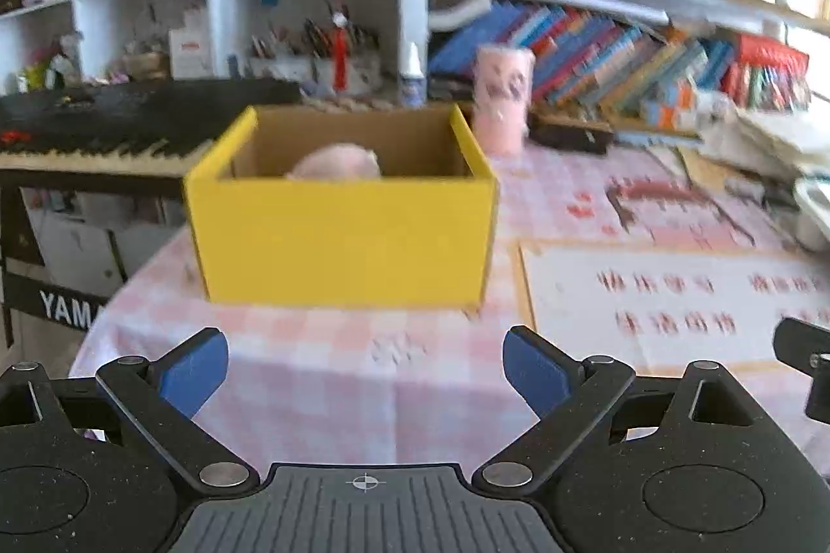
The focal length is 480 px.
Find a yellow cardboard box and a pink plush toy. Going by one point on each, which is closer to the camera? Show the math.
Yellow cardboard box: at (406, 238), depth ≈ 36.1 cm
Pink plush toy: at (341, 163), depth ≈ 47.7 cm
Comparison: 36.1 < 47.7
Answer: yellow cardboard box
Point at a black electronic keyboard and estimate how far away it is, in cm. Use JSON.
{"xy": [133, 136], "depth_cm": 75.6}
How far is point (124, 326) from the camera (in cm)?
37.0
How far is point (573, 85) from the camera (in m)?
0.825
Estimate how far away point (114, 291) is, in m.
1.259
